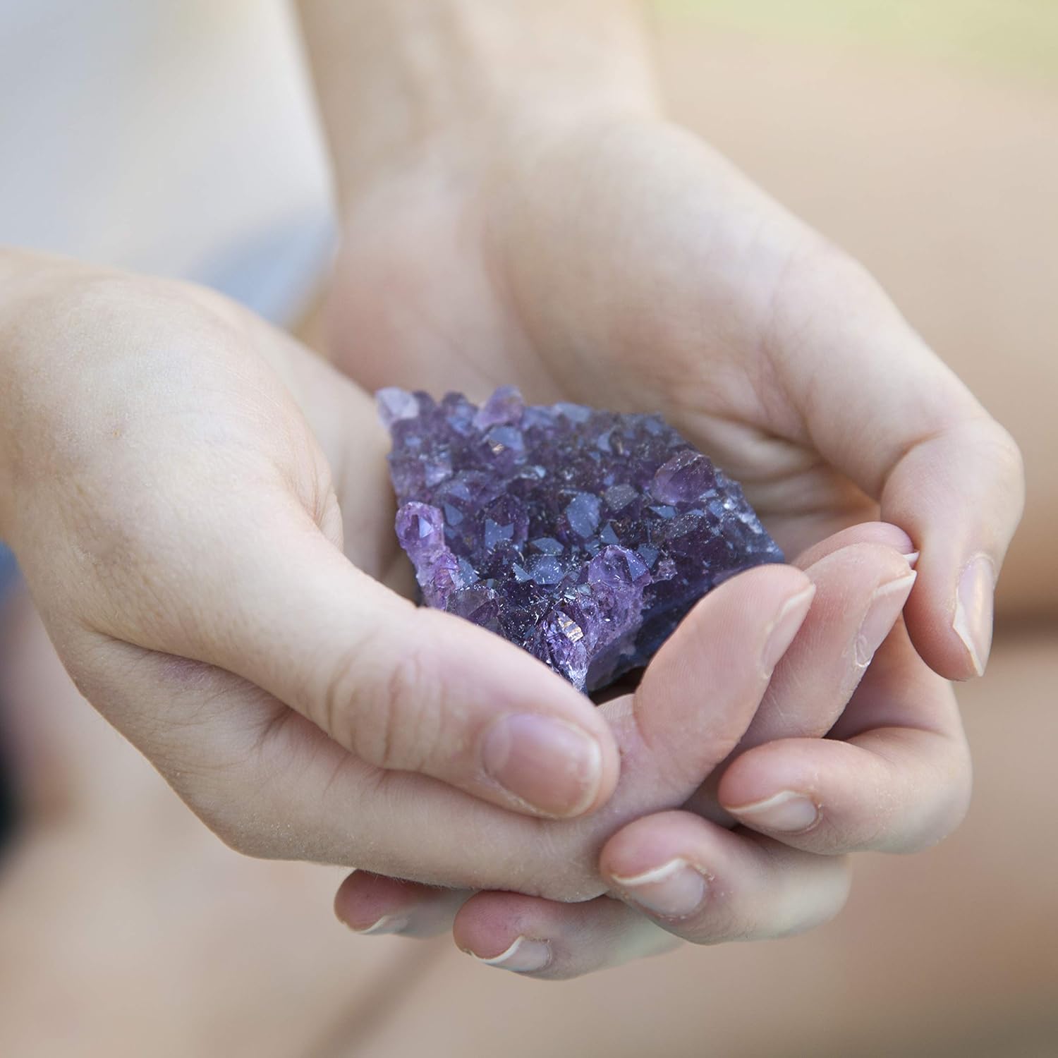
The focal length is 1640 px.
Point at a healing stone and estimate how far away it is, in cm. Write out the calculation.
Location: (564, 523)
Edge pixels: (389, 465), (780, 561)
Size in pixels = sqrt((780 - 389)^2 + (561 - 465)^2) = 403 px
Real size ≈ 6.2 cm
Depth = focal length * real size / size in pixels = 1640 * 6.2 / 403 = 25.2 cm
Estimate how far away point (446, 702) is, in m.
0.195
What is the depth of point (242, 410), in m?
0.218
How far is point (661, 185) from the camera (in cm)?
28.2
